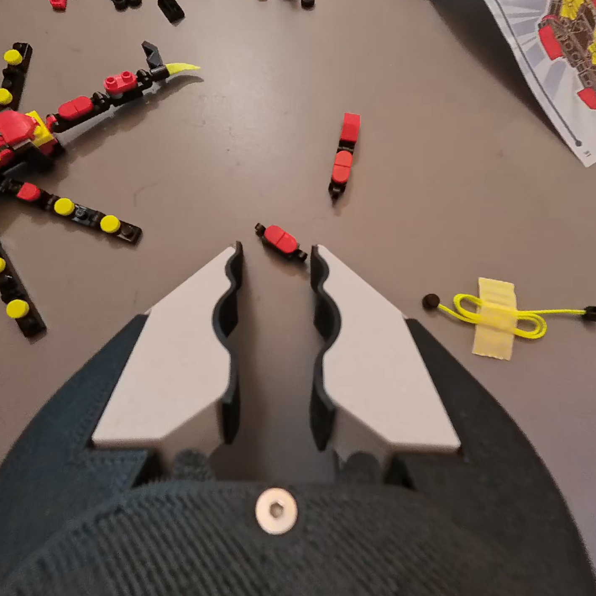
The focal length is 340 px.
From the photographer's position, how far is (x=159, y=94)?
0.548 feet

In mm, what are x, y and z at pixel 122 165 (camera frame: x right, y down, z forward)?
(-88, -66, 159)

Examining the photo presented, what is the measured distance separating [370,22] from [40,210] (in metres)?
0.199

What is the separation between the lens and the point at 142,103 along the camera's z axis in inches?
6.52

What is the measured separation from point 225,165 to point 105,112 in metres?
0.071

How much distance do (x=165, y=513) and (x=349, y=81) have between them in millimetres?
196

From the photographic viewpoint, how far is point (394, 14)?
181 mm

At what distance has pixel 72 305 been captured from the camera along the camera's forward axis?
5.77 inches

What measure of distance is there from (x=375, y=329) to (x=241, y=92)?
14.9cm

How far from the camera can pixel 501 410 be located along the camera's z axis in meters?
0.073

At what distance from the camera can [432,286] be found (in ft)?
0.512

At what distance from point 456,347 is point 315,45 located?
170mm

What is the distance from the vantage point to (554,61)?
169 millimetres

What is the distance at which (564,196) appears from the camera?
0.544 feet

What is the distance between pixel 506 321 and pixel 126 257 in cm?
17.1

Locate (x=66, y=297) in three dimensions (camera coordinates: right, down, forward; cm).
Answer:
(-10.6, -0.1, 14.7)

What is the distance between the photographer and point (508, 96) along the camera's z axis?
17.4cm

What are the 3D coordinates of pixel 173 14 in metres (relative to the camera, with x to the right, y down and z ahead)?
(-0.069, -0.155, 0.171)
